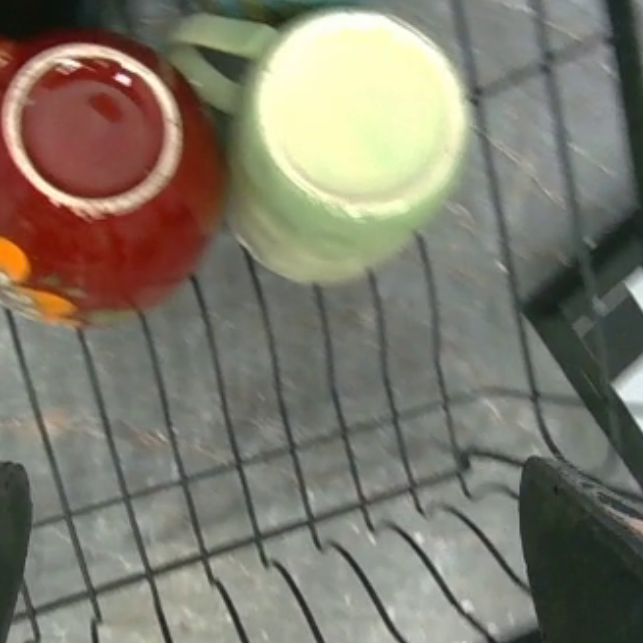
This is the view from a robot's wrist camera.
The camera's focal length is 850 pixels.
Any idea how wide the teal-green mug at (346, 100) is? Round it.
Approximately 3 inches
Can you tell how far the teal-green mug at (346, 100) is from the camera? Round it.
Approximately 11 inches
